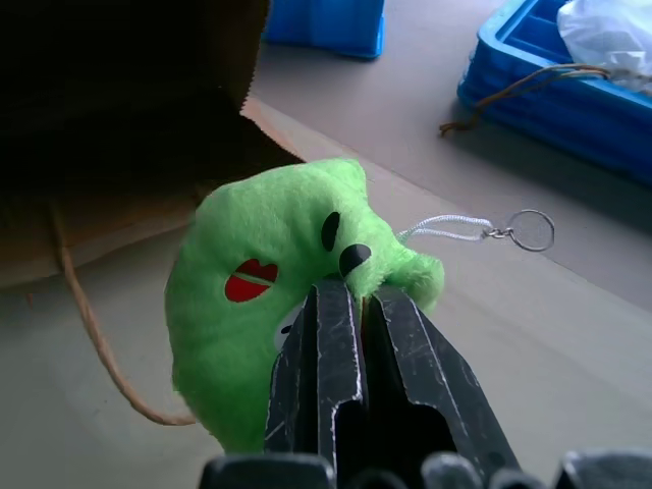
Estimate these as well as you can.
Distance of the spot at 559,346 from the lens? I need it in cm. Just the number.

20.2

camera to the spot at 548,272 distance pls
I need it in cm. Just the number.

22.7

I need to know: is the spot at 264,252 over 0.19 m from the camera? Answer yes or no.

No.

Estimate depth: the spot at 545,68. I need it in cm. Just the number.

27.0

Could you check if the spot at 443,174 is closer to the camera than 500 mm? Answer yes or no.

Yes.

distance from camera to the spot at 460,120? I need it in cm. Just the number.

31.3

